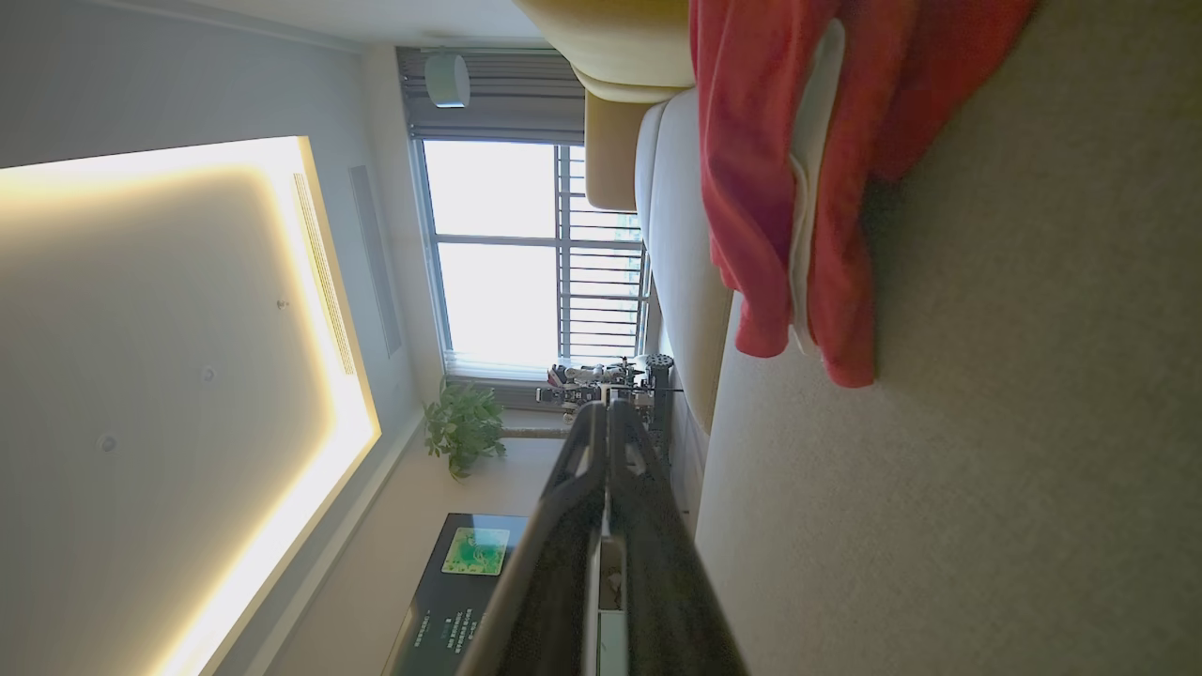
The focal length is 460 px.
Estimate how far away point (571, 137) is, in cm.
367.8
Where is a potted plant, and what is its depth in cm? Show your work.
Location: (465, 427)
Edge pixels: (473, 385), (503, 457)
Apparent size = √((503 − 473)² + (457 − 385)²) = 78 px
Real size ≈ 69.1 cm
Distance = focal length × real size ÷ apparent size = 460 × 69.1 ÷ 78 = 407.5 cm
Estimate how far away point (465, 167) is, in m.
3.91
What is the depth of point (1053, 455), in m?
0.12
